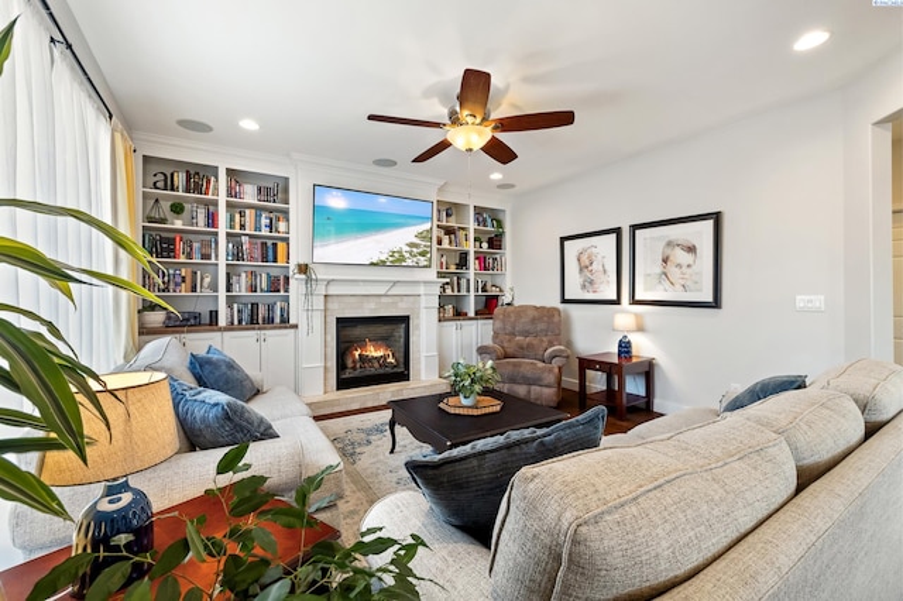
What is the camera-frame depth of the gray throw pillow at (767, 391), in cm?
178.3
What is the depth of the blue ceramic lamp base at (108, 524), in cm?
82.5
